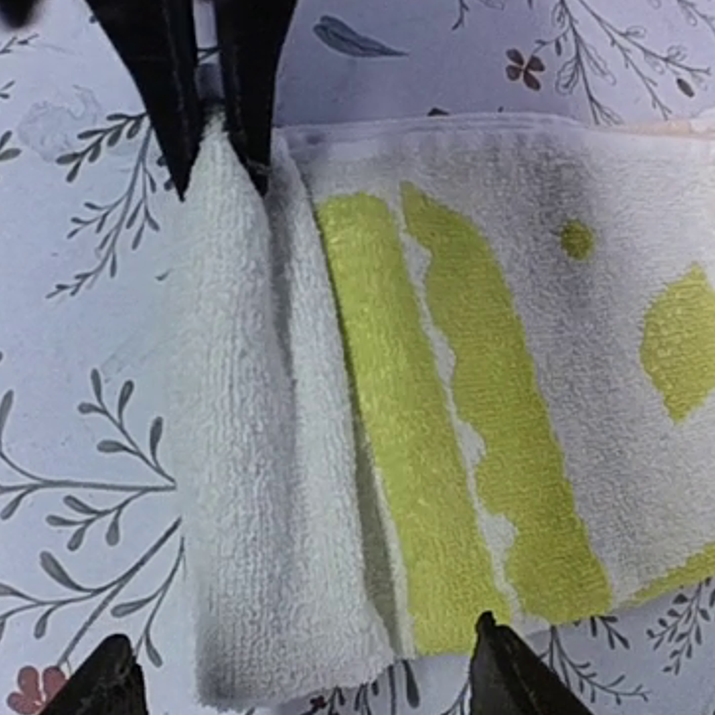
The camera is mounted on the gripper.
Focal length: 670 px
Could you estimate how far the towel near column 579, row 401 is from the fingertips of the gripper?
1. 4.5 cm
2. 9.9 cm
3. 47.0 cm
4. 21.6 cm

2

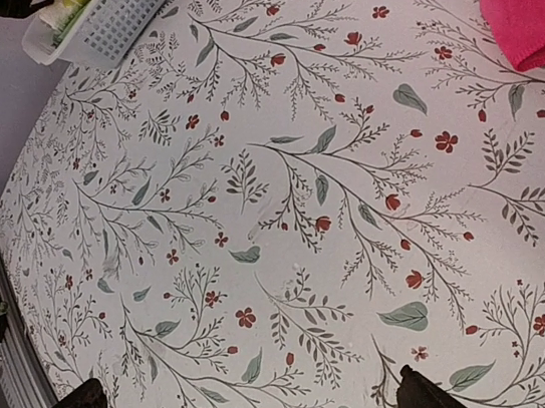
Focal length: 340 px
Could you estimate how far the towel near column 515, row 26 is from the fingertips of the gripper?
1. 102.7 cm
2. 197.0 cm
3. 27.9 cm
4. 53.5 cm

3

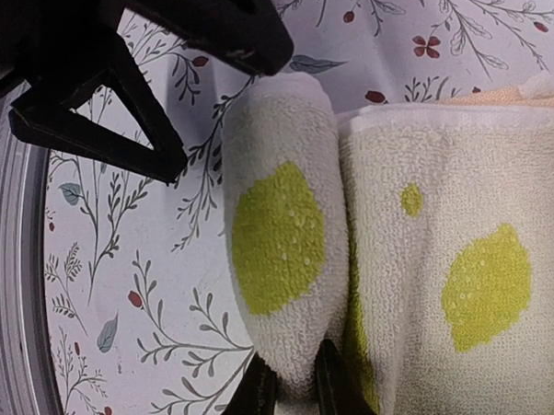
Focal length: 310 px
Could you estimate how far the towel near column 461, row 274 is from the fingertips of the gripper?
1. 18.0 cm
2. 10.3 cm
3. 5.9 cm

3

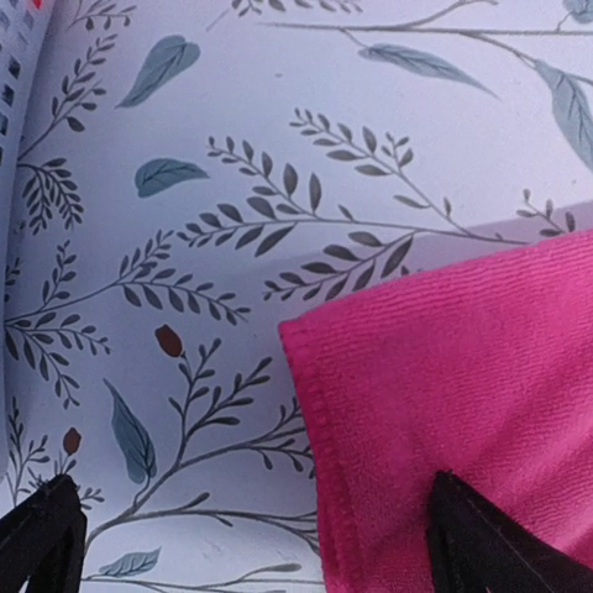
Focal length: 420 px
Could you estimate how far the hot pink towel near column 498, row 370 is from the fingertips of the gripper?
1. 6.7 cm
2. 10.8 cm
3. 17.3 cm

1

